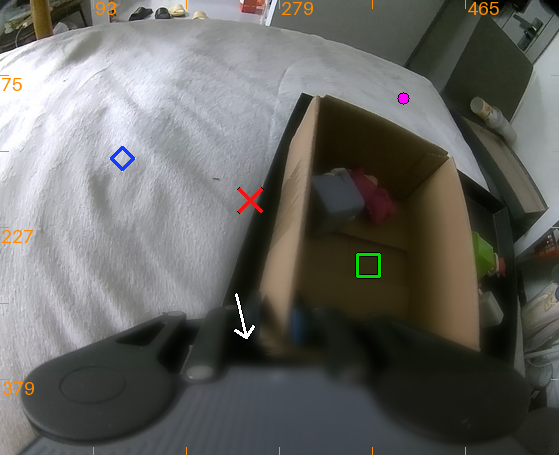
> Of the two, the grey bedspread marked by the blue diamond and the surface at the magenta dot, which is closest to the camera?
The grey bedspread marked by the blue diamond.
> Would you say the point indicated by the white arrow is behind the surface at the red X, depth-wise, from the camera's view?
No.
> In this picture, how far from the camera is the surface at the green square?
21.9 centimeters.
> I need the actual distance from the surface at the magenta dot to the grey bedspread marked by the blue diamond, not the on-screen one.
46.4 centimeters.
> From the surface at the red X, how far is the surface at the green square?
12.0 centimeters.
